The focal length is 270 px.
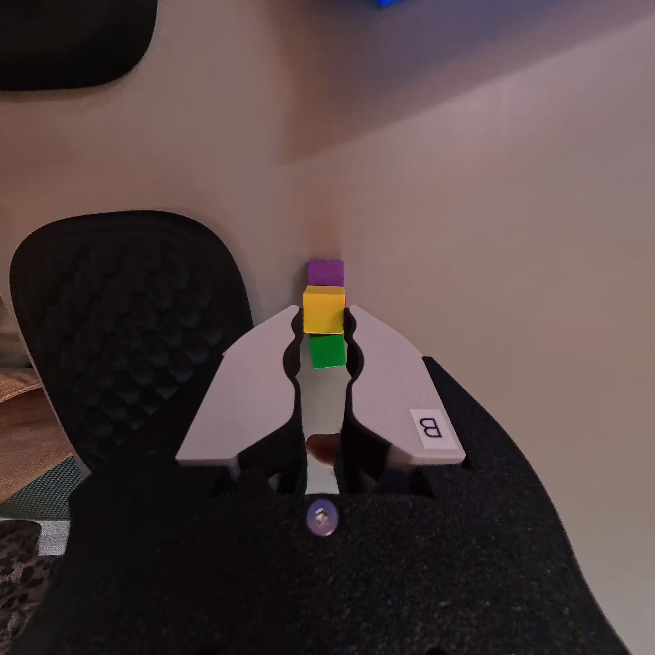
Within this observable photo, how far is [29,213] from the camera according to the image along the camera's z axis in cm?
15.2

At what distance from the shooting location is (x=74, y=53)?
0.123 meters

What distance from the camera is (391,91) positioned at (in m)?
0.141

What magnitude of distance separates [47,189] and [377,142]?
181mm

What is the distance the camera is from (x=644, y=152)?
0.152 meters

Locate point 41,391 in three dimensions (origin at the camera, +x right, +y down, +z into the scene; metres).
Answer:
(-0.217, 0.049, 0.209)

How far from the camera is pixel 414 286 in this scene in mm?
171

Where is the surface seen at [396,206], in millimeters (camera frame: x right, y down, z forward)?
(39, -69, 157)

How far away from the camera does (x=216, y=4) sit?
0.129m

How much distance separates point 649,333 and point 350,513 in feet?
0.826

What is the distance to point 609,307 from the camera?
7.01 inches

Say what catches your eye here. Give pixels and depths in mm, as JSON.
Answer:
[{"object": "purple cube", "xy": [326, 272], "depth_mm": 149}, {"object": "green cube", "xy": [328, 351], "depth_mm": 161}, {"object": "yellow cube", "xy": [323, 309], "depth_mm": 132}]

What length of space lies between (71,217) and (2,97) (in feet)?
0.206

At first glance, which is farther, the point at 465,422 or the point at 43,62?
the point at 43,62

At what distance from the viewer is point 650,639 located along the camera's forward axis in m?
0.287

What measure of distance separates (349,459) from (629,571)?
0.374 meters

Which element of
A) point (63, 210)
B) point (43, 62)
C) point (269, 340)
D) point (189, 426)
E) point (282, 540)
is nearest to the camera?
point (282, 540)

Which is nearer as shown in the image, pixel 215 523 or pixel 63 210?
pixel 215 523
